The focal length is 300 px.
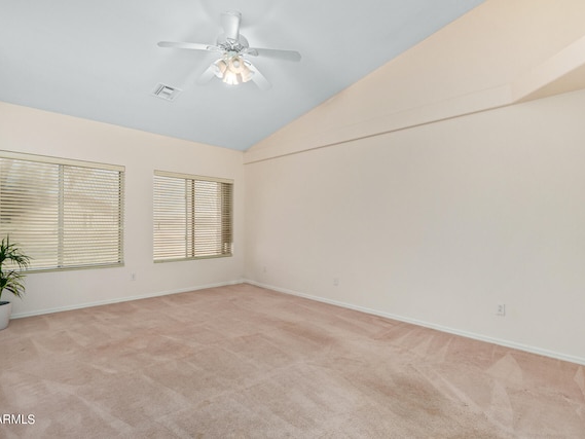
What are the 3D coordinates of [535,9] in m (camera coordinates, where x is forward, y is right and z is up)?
(2.93, 2.34, 2.02)

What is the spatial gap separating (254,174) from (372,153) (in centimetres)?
262

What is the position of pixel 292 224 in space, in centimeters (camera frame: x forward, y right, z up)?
(528, 0, -9)

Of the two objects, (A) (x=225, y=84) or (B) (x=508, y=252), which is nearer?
(B) (x=508, y=252)

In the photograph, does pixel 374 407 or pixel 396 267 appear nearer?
pixel 374 407

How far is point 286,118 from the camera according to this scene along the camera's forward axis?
512 centimetres

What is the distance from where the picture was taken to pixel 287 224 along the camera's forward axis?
5.37 metres

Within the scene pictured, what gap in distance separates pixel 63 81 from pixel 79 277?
2.57 metres

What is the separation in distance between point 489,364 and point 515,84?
8.80 feet

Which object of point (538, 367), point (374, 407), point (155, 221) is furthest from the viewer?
point (155, 221)

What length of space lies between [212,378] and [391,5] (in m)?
3.84

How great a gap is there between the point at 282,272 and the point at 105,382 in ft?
11.1

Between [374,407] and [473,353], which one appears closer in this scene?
[374,407]

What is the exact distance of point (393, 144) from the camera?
3977mm

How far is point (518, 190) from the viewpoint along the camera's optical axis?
3.05 metres

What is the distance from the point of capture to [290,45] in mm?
3419

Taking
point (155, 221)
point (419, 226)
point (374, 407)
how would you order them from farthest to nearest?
1. point (155, 221)
2. point (419, 226)
3. point (374, 407)

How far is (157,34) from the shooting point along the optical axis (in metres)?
3.00

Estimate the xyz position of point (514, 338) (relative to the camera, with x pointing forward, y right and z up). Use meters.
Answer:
(3.04, 2.22, -1.19)

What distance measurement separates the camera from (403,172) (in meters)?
3.89

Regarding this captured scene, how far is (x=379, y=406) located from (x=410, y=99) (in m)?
3.40

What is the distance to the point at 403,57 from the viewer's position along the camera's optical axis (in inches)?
152

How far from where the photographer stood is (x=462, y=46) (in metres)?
3.38
